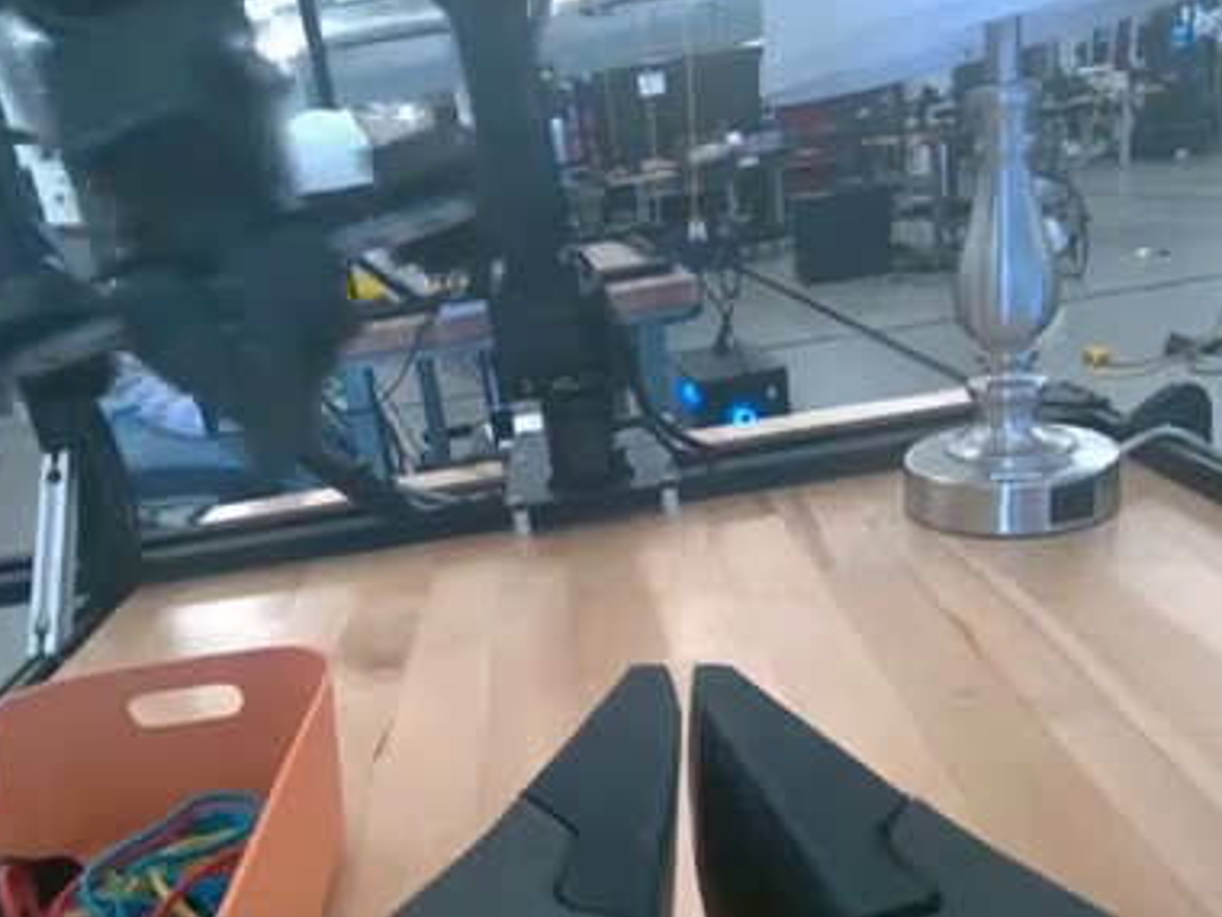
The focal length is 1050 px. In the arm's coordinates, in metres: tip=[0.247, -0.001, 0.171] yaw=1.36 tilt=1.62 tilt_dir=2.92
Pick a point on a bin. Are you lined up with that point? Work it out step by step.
Bin: pixel (178, 748)
Going straight down, the gripper lands: below the picture
Gap right in the picture ≈ -0.186 m
Gap up in the picture ≈ 0.267 m
Picture right, in the arm's axes = (cos(yaw), sin(yaw)) = (cos(1.36), sin(1.36)) = (0.209, 0.978)
Picture up, in the arm's axes = (-sin(yaw), cos(yaw)) = (-0.978, 0.209)
Move = gap right · picture right + gap up · picture up = -0.186 · (0.209, 0.978) + 0.267 · (-0.978, 0.209) = (-0.300, -0.126) m
New position = tip + move = (0.247, -0.001) + (-0.300, -0.126) = (-0.053, -0.127) m
Length of the move = √((-0.300)² + (-0.126)²) = 0.325 m
Lined up (within 0.02 m)? 0.325 ≥ 0.02, so no
